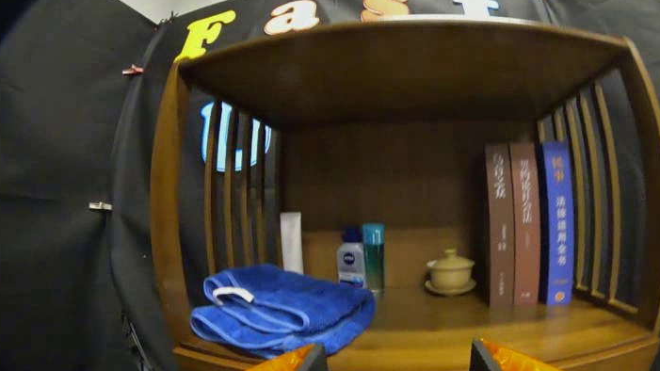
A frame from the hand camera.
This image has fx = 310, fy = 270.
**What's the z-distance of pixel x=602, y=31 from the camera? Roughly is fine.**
Approximately 67 centimetres.

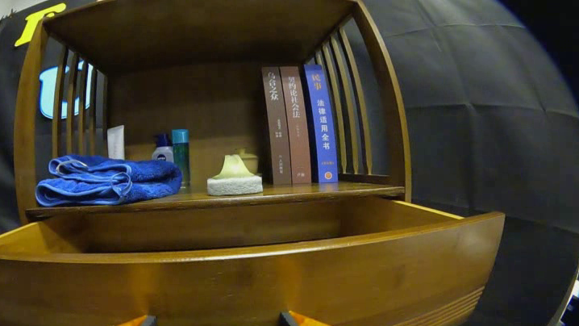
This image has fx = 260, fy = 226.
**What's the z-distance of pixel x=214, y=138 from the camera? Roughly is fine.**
Approximately 62 centimetres.

